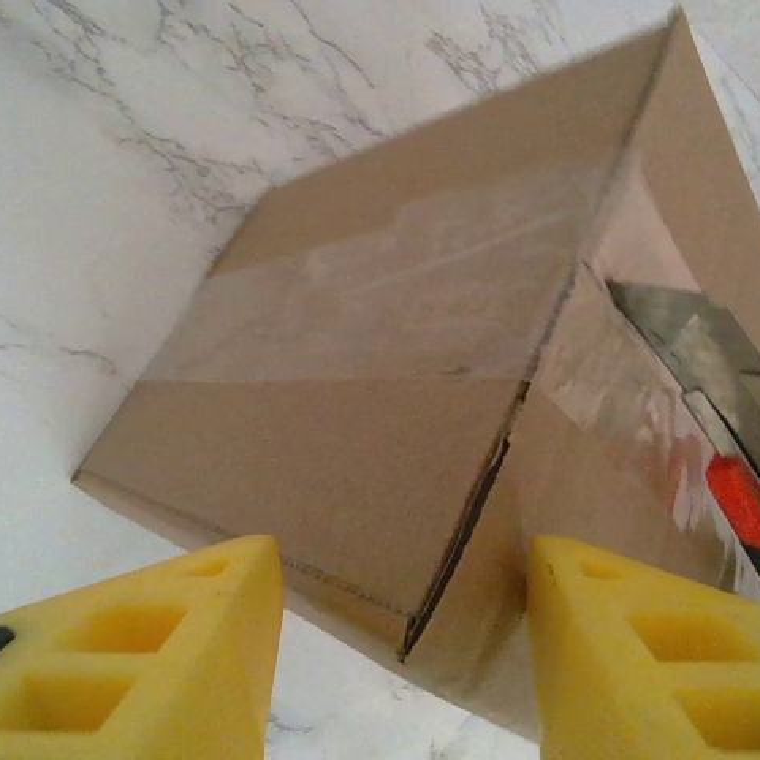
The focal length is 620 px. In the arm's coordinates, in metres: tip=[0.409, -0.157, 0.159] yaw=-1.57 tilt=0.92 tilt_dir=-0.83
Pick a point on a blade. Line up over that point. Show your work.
Blade: at (684, 341)
Where the gripper would land: (401, 570)
Offset right in the image ≈ 0.044 m
Offset up in the image ≈ 0.037 m
Image right, in the arm's axes = (cos(yaw), sin(yaw)) = (cos(-1.57), sin(-1.57)) = (0.001, -1.000)
Image up, in the arm's axes = (-sin(yaw), cos(yaw)) = (1.000, 0.001)
Move = offset right * image right + offset up * image up = 0.044 * (0.001, -1.000) + 0.037 * (1.000, 0.001) = (0.037, -0.044) m
New position = tip + move = (0.409, -0.157) + (0.037, -0.044) = (0.446, -0.201) m
Length of the move = sqrt(0.037^2 + (-0.044)^2) = 0.057 m
Already lined up (within 0.02 m)? 0.057 >= 0.02, so no
